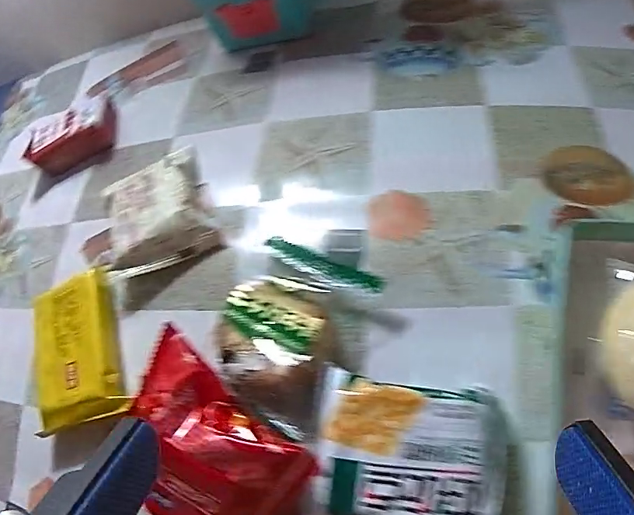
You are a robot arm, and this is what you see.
The desk at 423,137 is less than 20 cm from camera, true? (Y/N)

N

How far is the spot at 625,133 to the spot at 590,75?

Approx. 5.0 cm

Find the real distance, not the image one, between the desk at 423,137 and the spot at 602,111.

Approx. 10.9 cm

Along the optical axis, what's the offset from the spot at 503,327 to the spot at 522,1?

Approx. 9.2 cm

Is it more than 9 cm from the camera to the spot at 447,288? (Y/N)

Y

how far away is the spot at 418,98 from the camera in this shot

Approx. 26.5 cm

How far is it from the spot at 503,327 over to the spot at 522,1?

Approx. 24.3 cm

